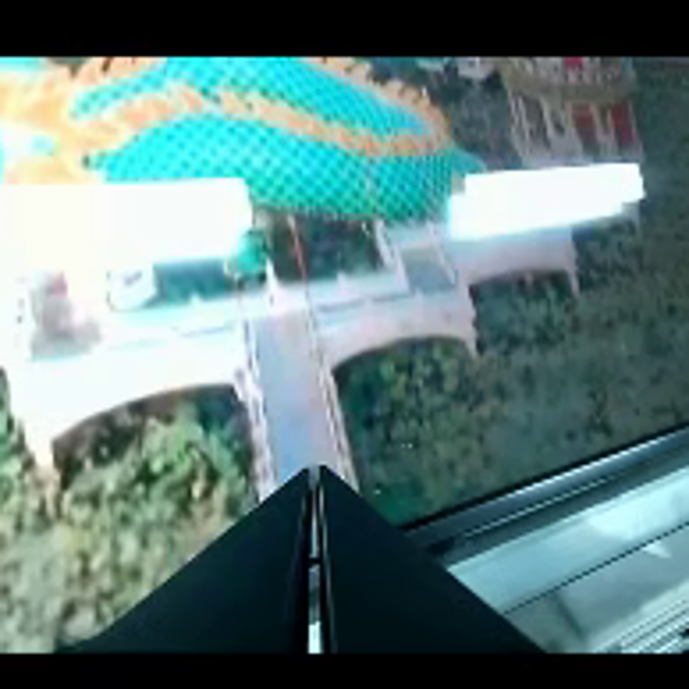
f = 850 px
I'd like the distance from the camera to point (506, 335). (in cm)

Roughly 57.1 centimeters.

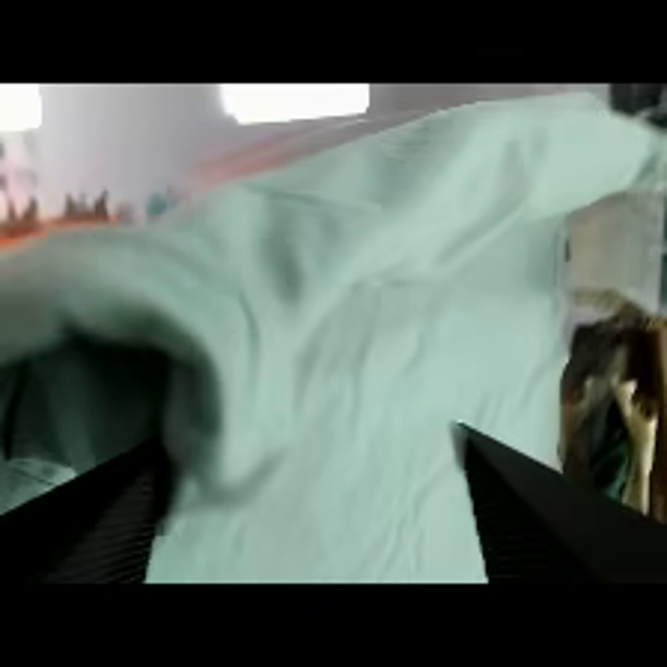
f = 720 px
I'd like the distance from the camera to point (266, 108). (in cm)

Roughly 33.5 centimeters.

